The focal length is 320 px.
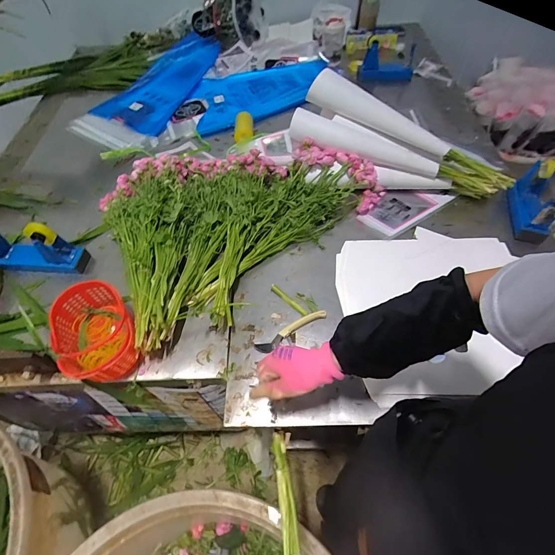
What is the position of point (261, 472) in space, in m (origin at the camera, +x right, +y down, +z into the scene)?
(-0.060, 0.724, 1.204)

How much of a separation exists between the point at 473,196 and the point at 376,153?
0.294 m

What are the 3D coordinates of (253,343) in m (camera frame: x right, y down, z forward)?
(-0.051, 0.139, 0.685)

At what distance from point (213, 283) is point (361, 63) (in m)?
1.282

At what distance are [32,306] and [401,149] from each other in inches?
39.65

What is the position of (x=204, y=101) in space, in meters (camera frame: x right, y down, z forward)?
(-0.293, -0.703, 1.292)

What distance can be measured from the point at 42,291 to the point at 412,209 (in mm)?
984

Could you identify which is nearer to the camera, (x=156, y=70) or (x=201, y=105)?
(x=201, y=105)

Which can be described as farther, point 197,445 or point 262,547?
point 197,445

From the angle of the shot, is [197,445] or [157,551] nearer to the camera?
[157,551]

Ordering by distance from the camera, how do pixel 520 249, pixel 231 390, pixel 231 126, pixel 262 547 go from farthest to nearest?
pixel 231 126 → pixel 262 547 → pixel 520 249 → pixel 231 390

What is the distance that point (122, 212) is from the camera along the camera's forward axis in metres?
0.841

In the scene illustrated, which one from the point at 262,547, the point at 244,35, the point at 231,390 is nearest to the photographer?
the point at 231,390

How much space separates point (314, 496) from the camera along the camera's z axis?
1.174 meters

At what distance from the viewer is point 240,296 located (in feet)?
2.512

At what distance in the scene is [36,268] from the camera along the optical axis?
0.801 meters

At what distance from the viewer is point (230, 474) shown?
1214 mm

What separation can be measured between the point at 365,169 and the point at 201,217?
1.481 ft

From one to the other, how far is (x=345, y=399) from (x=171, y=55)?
1565mm

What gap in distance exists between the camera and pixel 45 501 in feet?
2.821

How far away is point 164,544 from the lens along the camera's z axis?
0.870 m

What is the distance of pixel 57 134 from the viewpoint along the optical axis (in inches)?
47.42

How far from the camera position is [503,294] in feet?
1.042
